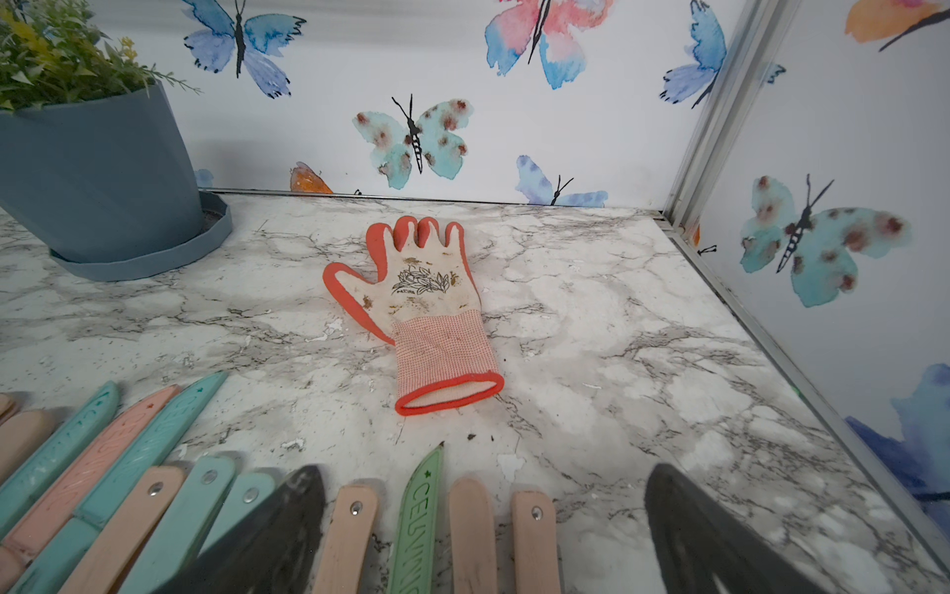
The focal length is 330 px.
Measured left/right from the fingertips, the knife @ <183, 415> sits seven inches to the left.
